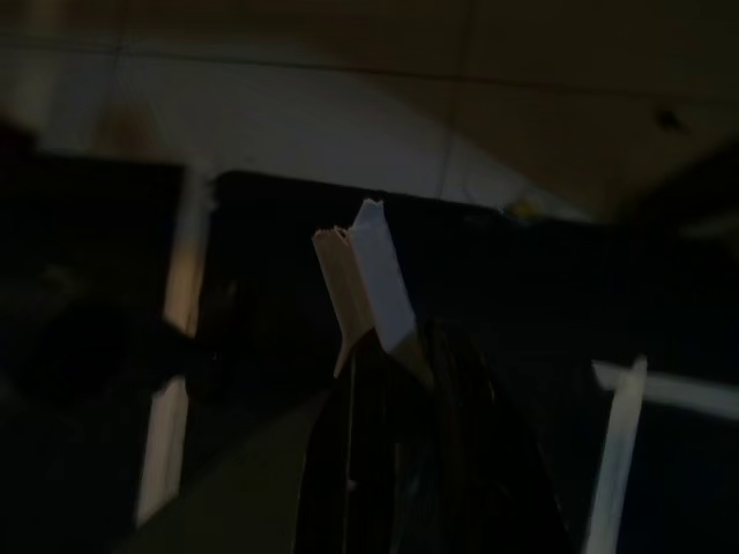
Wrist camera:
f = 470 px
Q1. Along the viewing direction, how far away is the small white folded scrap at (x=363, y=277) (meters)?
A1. 0.095 m.

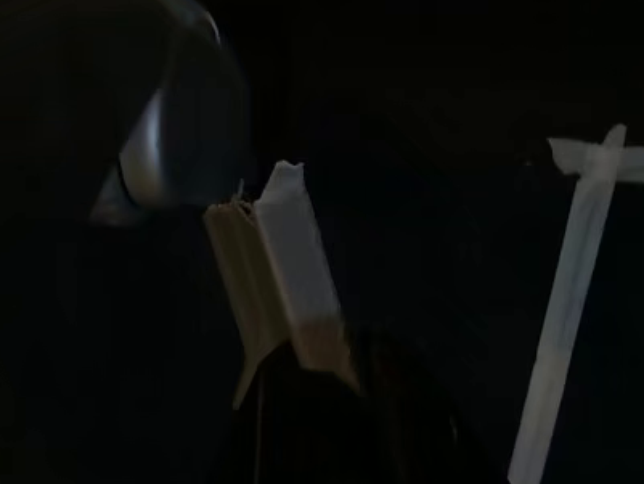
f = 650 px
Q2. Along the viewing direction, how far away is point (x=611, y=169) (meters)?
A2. 0.584 m.

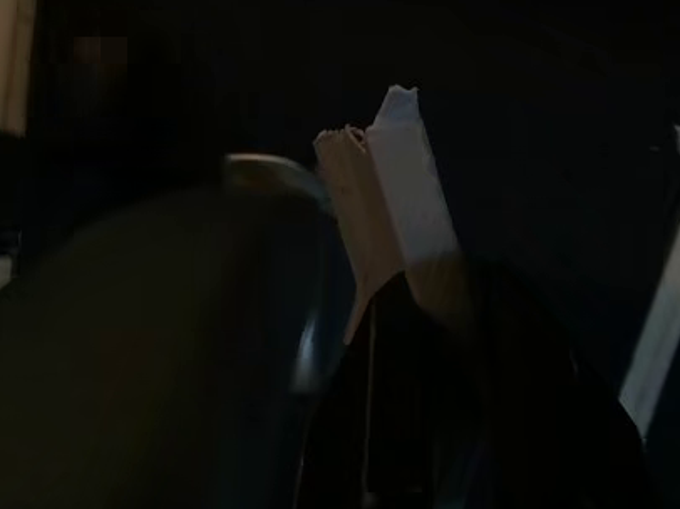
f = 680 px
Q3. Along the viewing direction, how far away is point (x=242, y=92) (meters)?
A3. 0.601 m.

